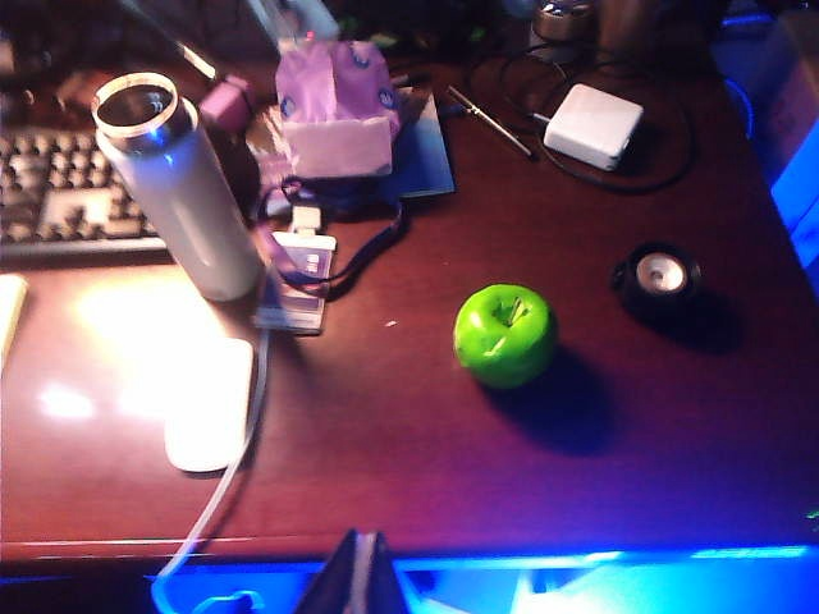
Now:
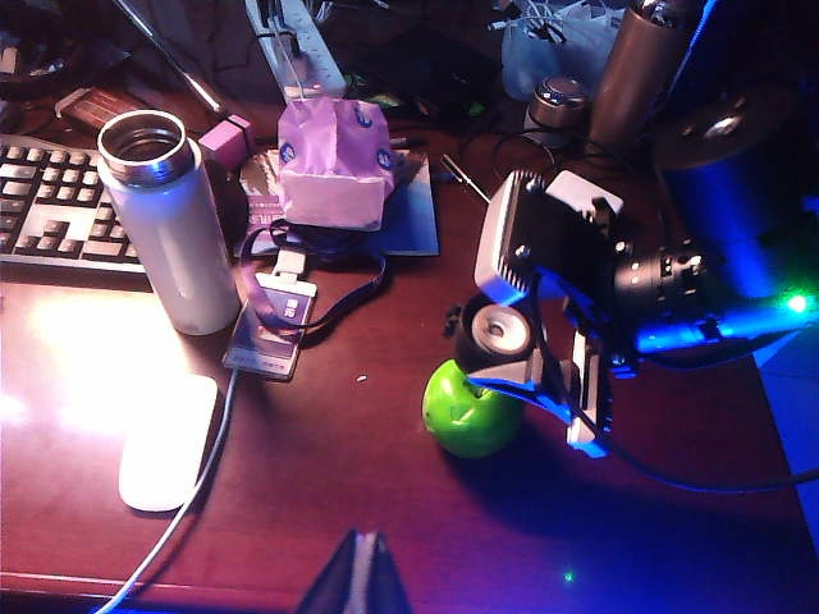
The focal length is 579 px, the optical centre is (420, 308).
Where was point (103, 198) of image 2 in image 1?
[113, 178]
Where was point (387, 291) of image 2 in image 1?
[406, 234]
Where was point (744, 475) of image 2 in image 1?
[794, 375]
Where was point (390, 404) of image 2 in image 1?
[422, 346]
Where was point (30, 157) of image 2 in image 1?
[37, 146]
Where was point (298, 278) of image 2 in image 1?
[316, 232]
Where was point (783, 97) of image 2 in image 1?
moved
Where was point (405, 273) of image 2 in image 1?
[422, 214]
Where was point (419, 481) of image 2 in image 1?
[459, 417]
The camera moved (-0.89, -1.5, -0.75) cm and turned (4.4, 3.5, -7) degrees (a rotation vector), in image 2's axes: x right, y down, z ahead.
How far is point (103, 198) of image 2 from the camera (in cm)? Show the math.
In image 1: (113, 178)
Lens distortion: small
Without the rotation = (113, 178) rotated by (-4.4, -3.5, 7) degrees = (88, 181)
Disparity in y = 181 − 198 = -17 px
Pixels from centre = 181 − 308 = -127 px
Depth = (focal length × move down − pixels from centre × move ahead) / disparity = (579 × (-1.5) − (-127) × (-0.75)) / (-17) = (-868.5 − 95.25) / (-17) = -963.75 / (-17) = 56.7 cm
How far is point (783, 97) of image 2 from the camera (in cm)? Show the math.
In image 1: it moved, so can't triangulate
Depth by eye ≈ 25.0 cm
